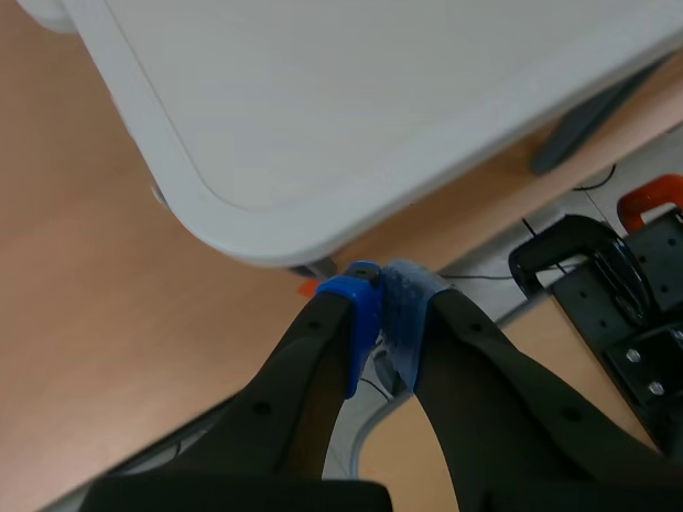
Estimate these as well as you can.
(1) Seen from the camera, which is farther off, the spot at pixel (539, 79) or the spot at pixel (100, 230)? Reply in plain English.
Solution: Of the spot at pixel (539, 79) and the spot at pixel (100, 230), the one with the larger depth is the spot at pixel (100, 230).
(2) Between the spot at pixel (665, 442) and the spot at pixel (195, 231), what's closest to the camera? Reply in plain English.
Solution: Checking the spot at pixel (665, 442) against the spot at pixel (195, 231), the one with less depth is the spot at pixel (195, 231).
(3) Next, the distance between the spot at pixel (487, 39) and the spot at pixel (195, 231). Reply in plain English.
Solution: A string stretched from the spot at pixel (487, 39) to the spot at pixel (195, 231) would measure 17.3 cm.
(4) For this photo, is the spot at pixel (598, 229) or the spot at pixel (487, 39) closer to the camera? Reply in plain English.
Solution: Out of the spot at pixel (598, 229) and the spot at pixel (487, 39), closest to the camera is the spot at pixel (487, 39).
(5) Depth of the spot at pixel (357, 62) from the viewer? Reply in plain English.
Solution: The depth of the spot at pixel (357, 62) is 22.0 cm.
